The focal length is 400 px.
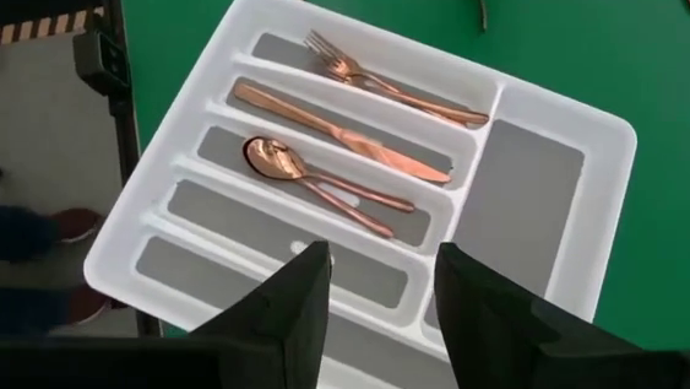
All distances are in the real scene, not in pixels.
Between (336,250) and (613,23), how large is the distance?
14.95 inches

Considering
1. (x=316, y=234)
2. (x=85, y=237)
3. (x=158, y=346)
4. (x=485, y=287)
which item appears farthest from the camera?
(x=85, y=237)

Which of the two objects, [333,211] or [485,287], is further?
[333,211]

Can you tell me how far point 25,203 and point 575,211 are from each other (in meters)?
1.492

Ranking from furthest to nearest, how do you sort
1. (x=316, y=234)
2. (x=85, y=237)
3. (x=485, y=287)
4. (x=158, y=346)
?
(x=85, y=237) → (x=316, y=234) → (x=485, y=287) → (x=158, y=346)

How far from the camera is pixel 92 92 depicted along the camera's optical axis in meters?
1.313

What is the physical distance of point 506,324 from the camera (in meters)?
0.066

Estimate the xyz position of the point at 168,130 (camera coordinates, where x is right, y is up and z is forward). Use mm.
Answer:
(-153, 56, 343)

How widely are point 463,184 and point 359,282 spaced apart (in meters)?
0.125

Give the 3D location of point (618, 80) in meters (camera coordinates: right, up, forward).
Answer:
(0.281, 0.117, 0.402)

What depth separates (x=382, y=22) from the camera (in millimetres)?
418

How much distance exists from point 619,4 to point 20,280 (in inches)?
59.33

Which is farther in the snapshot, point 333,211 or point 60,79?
point 60,79

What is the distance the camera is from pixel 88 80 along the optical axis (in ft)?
1.203

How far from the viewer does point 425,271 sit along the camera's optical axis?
13.42 inches

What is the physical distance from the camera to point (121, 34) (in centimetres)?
41.6

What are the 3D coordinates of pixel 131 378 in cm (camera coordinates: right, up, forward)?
(-1.9, -1.7, 3.6)

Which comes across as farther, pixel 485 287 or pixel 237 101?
pixel 237 101

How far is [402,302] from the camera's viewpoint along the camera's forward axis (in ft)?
1.137

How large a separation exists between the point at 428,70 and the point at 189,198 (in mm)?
255

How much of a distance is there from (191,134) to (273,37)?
132 mm

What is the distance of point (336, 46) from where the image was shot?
392 millimetres

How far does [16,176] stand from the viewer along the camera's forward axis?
4.119 ft
